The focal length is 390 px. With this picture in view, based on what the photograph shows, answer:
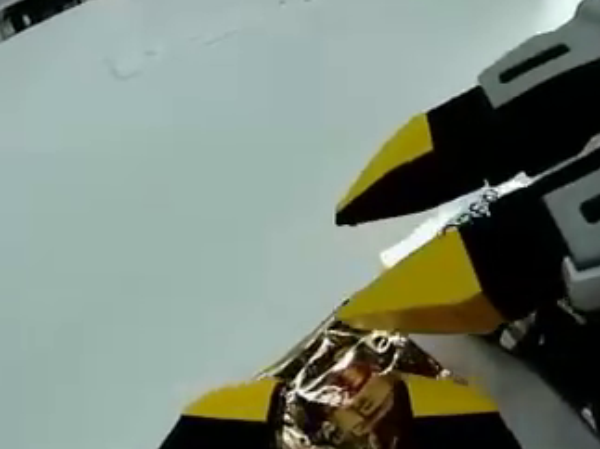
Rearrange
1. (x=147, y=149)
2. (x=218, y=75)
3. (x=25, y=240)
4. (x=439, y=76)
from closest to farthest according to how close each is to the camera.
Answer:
(x=25, y=240), (x=147, y=149), (x=439, y=76), (x=218, y=75)

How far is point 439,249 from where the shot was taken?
9.8 cm

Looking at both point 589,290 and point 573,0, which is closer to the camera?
point 589,290

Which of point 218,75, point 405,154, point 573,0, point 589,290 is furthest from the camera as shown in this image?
point 573,0

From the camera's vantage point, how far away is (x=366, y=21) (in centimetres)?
40.2

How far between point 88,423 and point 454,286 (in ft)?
0.481

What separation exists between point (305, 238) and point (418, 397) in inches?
4.29

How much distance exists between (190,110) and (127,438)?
0.231 meters

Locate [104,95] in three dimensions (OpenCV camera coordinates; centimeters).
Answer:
(-18.5, -11.7, 32.1)

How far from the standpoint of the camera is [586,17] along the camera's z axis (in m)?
0.092

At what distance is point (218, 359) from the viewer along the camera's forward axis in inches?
5.88

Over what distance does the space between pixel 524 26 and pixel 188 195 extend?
1.538 ft

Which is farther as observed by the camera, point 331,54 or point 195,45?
point 195,45

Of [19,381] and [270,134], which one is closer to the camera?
[19,381]

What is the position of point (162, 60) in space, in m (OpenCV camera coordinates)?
(-0.145, -0.167, 0.363)

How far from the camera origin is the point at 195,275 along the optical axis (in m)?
0.178

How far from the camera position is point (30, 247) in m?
0.196

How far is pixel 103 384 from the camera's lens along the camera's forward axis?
0.141 metres

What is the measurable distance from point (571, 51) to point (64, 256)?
0.814 ft

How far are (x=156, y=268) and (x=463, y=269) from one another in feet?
0.471

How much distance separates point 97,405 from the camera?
0.135m

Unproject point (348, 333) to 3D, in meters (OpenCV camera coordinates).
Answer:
(0.019, 0.044, 0.152)

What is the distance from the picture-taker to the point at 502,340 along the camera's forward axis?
0.138m
